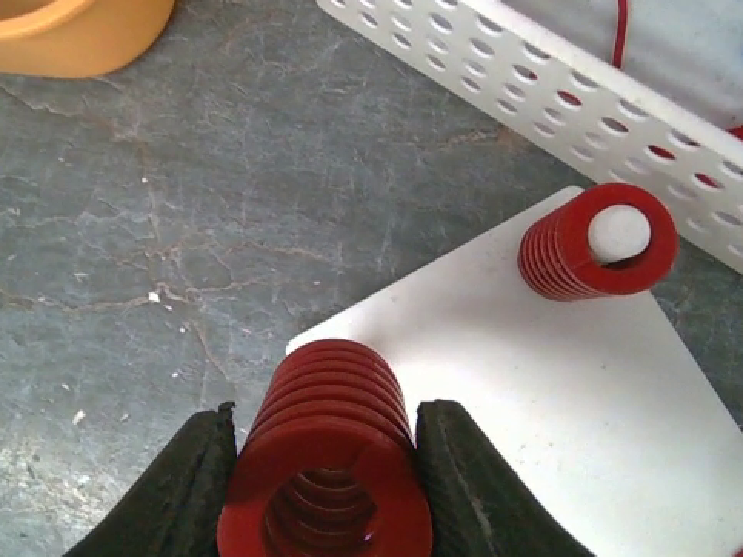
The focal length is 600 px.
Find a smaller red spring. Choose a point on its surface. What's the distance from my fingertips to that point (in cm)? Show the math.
Where the fingertips would meet: at (312, 437), depth ≈ 9.6 cm
Smaller red spring: at (559, 265), depth ≈ 16.5 cm
Ahead = object depth - fingertip depth = 16.5 - 9.6 = 6.9 cm
Right of the fingertips ≈ 6.9 cm
Down from the fingertips ≈ -2.4 cm
Straight-line distance = sqrt(ahead^2 + right^2 + down^2) = sqrt(6.9^2 + 6.9^2 + (-2.4)^2) = 10.0 cm
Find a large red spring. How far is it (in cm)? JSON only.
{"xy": [326, 514], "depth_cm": 9.2}
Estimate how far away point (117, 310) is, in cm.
23.5
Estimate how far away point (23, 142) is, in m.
0.251
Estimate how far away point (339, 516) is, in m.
0.091
